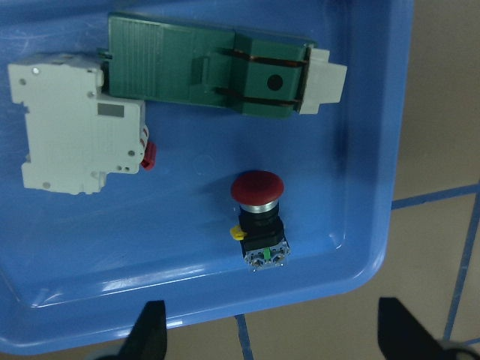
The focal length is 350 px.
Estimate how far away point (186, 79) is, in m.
0.196
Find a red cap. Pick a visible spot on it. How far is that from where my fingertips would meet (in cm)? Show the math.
Where the fingertips would meet: at (268, 305), depth ≈ 16.0 cm
Red cap: at (257, 187), depth ≈ 24.3 cm
Forward = object depth − fingertip depth = 24.3 − 16.0 = 8.3 cm
Right of the fingertips ≈ -0.2 cm
Down from the fingertips ≈ -5.3 cm
Straight-line distance = √(forward² + right² + down²) = √(8.3² + (-0.2)² + (-5.3)²) = 9.8 cm
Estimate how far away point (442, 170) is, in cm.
29.6
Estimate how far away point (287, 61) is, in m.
0.187
